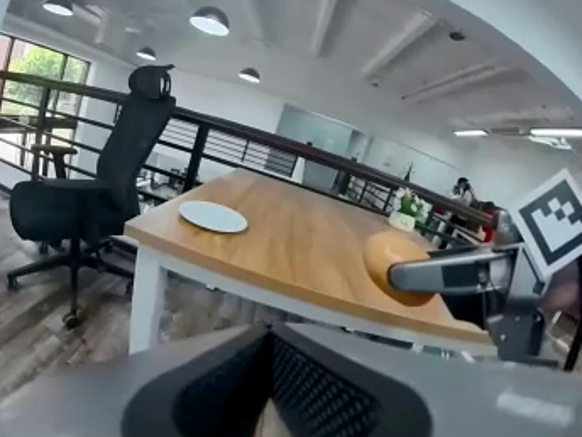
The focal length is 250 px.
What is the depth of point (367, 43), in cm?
462.1
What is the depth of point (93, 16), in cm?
399.7
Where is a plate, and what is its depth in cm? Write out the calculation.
Pixel: (212, 214)
Opposite edges: (180, 211), (247, 224)
Span in pixels = √((247 - 180)² + (224 - 211)²) = 68 px
True span ≈ 15.1 cm
Depth = focal length × true span / span in pixels = 250 × 15.1 / 68 = 55.5 cm
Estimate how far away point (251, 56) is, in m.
5.95
